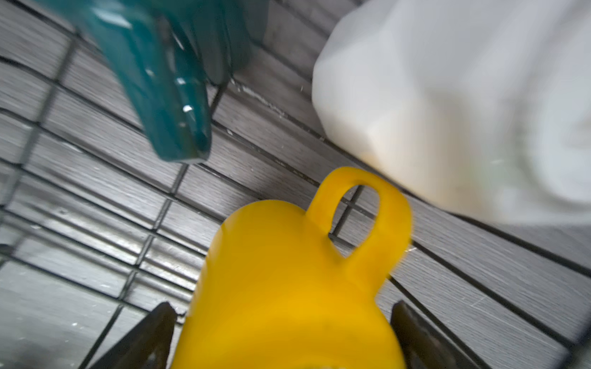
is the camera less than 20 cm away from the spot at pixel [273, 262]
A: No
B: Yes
B
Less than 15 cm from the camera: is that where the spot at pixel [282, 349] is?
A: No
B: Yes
B
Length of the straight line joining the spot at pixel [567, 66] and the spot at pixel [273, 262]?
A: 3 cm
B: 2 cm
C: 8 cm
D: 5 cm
C
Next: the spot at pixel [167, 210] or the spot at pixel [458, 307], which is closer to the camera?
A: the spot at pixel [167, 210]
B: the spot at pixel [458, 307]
A
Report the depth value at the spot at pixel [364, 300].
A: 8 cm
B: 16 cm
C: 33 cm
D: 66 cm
A
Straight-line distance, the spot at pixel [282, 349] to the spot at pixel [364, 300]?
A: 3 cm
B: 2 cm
A
